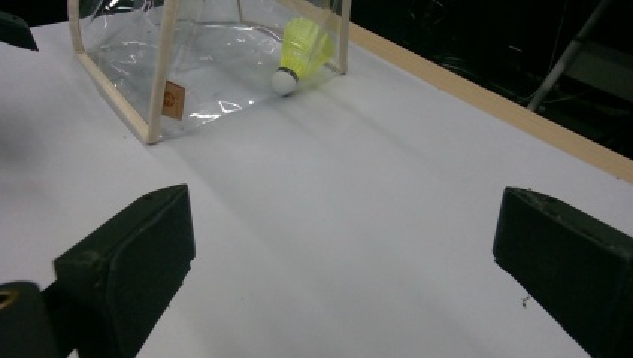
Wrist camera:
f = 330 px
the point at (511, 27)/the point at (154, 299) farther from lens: The point at (511, 27)
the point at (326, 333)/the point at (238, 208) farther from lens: The point at (238, 208)
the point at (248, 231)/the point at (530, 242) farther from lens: The point at (248, 231)
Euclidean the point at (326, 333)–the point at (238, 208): 11.3cm
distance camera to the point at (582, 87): 135.4cm
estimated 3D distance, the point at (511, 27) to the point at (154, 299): 190.3cm
